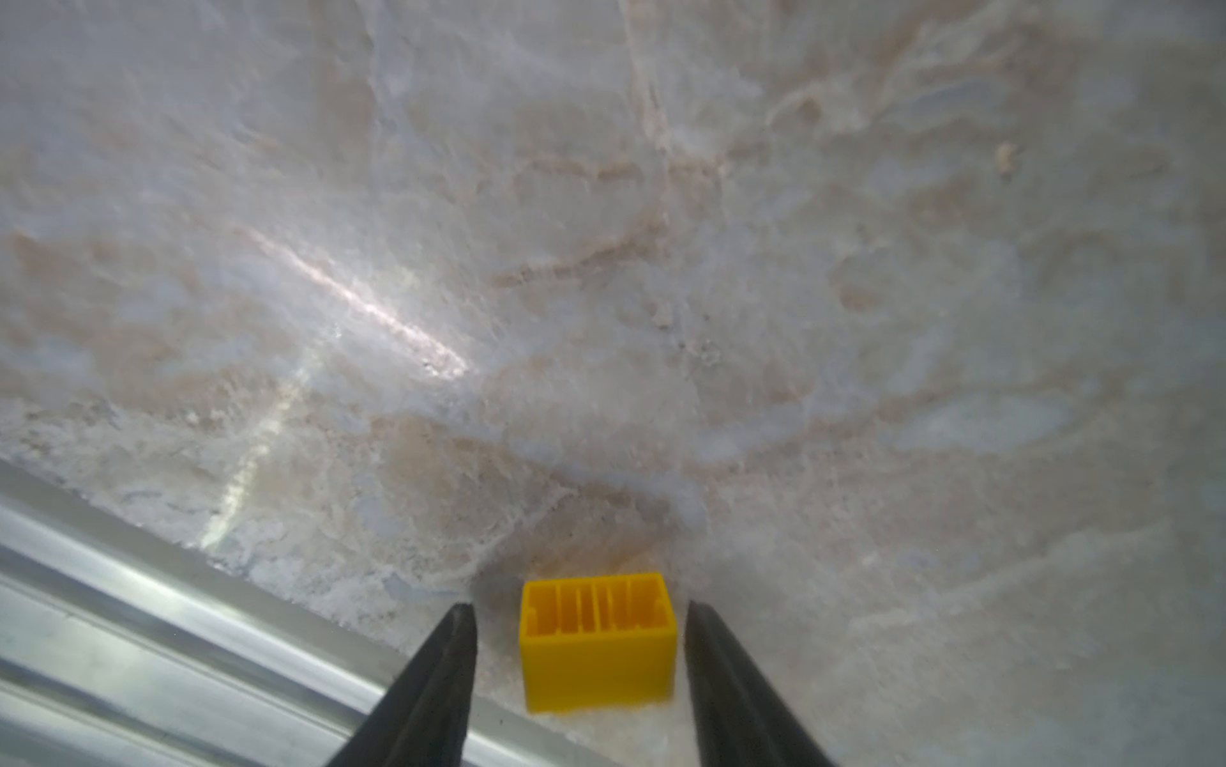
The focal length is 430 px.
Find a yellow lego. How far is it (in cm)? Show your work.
Position in the image: (597, 627)
Endpoints: (520, 648), (676, 637)
Span in pixels = sqrt((676 - 520)**2 + (648 - 637)**2) = 156 px
Actual span ~ 3.1 cm
Depth = focal length * actual span / span in pixels = 430 * 3.1 / 156 = 8.5 cm
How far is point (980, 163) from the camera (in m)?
0.077
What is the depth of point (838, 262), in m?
0.081
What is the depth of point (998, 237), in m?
0.081
